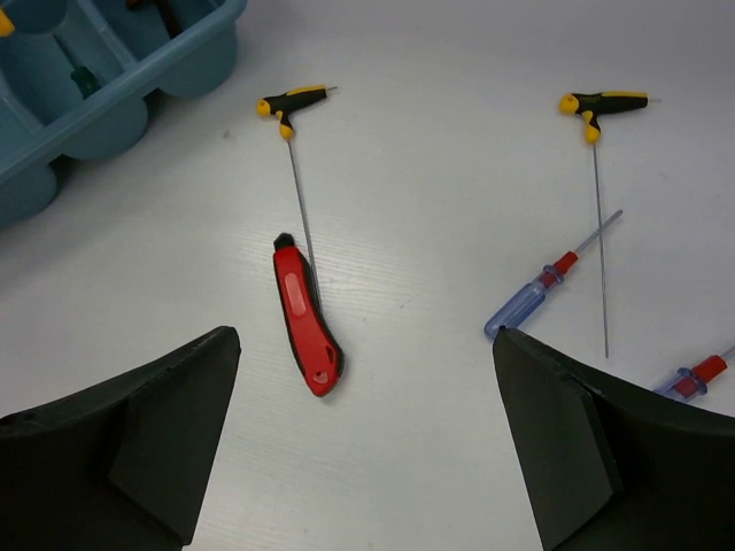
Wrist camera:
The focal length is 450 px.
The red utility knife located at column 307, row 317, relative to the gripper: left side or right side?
Left
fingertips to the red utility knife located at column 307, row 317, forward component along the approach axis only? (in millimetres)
148 millimetres
